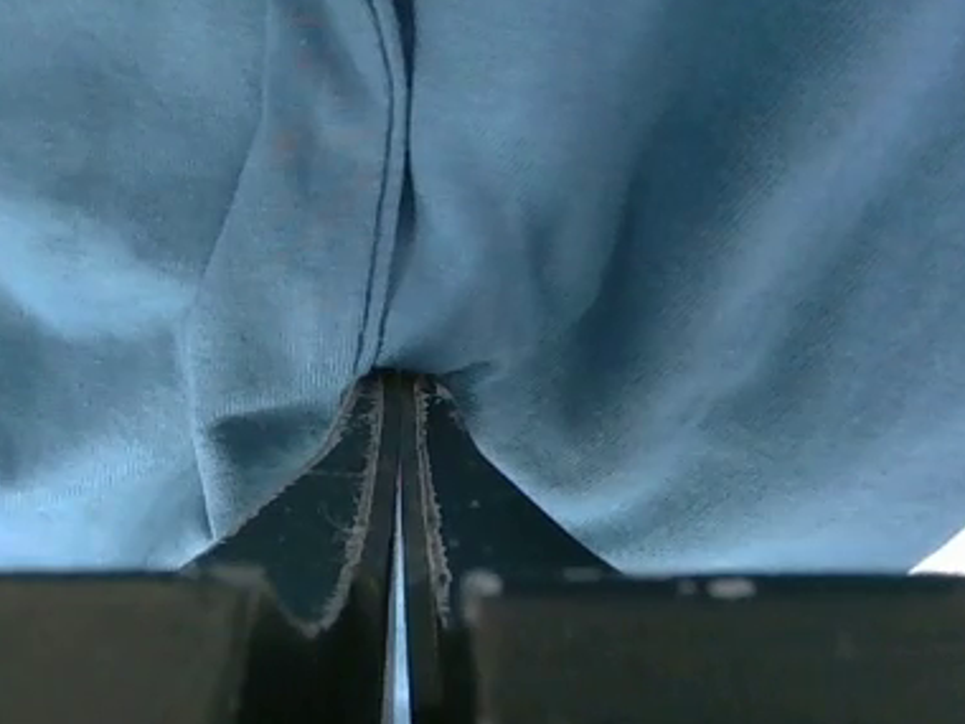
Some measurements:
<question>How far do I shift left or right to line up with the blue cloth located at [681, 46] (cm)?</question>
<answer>3.2 to the right</answer>
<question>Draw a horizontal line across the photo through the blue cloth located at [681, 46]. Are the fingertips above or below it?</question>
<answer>below</answer>
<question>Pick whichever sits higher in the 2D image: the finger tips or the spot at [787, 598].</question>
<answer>the finger tips</answer>
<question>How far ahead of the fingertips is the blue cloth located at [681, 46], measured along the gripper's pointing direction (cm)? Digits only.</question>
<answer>0.9</answer>
